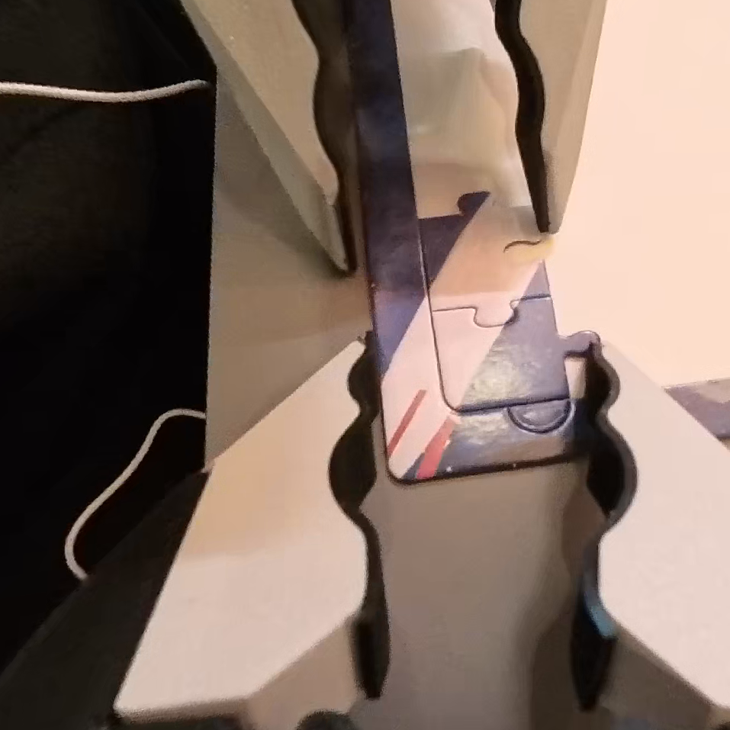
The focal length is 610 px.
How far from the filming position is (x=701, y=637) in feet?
0.200

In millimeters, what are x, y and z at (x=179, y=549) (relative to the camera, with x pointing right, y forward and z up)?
(-23, 85, -24)

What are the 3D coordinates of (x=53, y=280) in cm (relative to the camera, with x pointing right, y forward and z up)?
(-7.2, 16.9, 1.9)

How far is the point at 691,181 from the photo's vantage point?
0.519ft

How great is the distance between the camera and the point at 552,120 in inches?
5.34

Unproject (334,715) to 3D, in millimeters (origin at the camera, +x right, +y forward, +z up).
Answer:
(-2, 60, -34)

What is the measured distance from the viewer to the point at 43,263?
166 millimetres

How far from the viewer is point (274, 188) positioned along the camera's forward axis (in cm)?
18.0

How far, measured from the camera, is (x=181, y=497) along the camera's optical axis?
0.307ft

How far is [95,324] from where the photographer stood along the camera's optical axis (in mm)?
181

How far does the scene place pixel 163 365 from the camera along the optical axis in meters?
0.199

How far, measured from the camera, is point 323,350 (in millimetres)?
162
